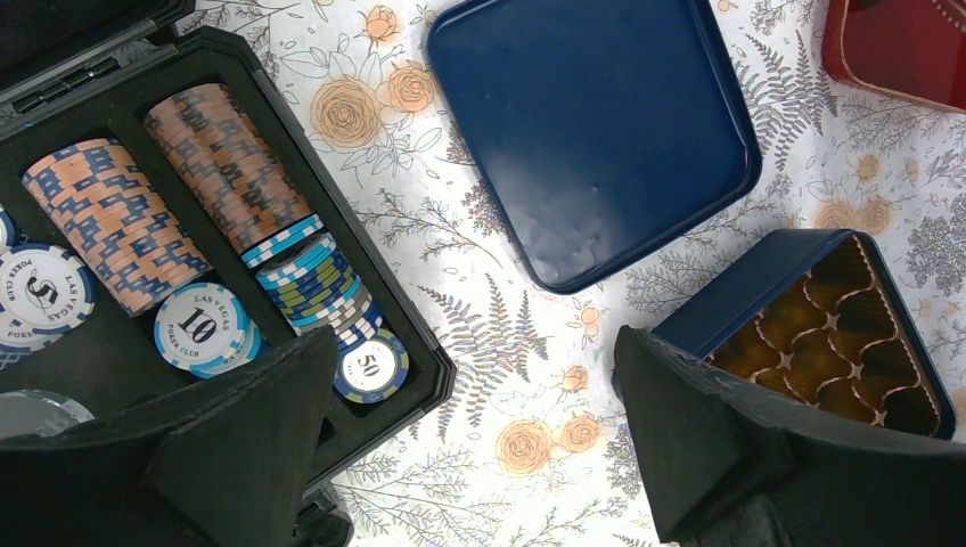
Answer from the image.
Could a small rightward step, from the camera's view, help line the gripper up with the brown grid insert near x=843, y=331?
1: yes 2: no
1: yes
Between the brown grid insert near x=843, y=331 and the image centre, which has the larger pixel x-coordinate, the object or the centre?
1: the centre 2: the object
2: the object
